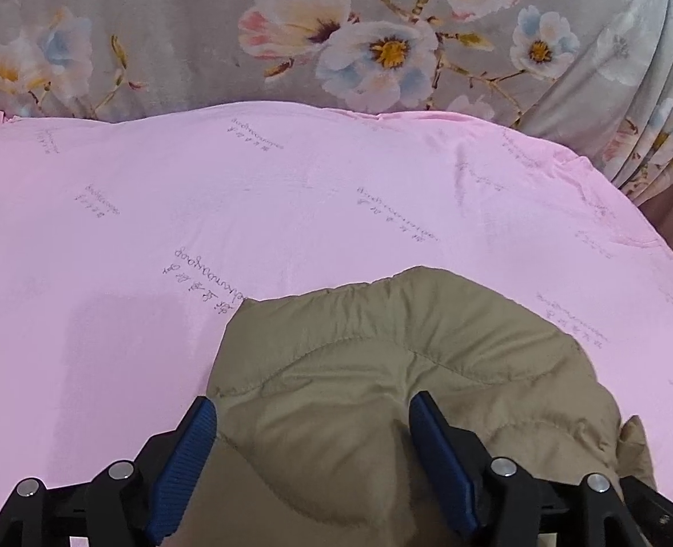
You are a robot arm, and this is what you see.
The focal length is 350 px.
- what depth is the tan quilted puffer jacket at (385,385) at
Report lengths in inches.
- ~5.4 in
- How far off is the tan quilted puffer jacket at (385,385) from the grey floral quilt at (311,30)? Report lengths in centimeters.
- ~57.3 cm
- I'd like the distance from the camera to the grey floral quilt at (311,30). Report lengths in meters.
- ~0.483 m
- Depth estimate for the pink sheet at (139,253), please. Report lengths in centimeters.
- ~28.2 cm
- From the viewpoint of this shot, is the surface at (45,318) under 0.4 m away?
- yes
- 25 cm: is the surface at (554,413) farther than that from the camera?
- no
